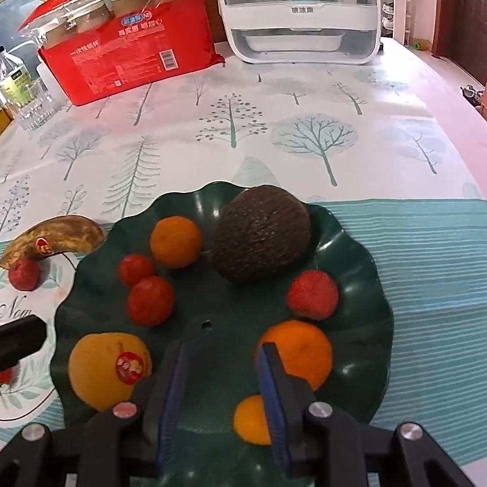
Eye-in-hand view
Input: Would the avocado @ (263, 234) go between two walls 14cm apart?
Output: Yes
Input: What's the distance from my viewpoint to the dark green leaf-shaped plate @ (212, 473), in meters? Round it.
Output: I'd estimate 0.16m.
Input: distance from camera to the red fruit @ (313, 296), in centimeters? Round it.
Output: That's 18cm.
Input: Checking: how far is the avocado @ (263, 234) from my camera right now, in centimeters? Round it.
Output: Maybe 19cm.
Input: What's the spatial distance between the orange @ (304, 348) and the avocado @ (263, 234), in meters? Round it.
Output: Straight line: 0.07m.
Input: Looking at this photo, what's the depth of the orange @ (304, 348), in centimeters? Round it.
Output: Roughly 16cm.
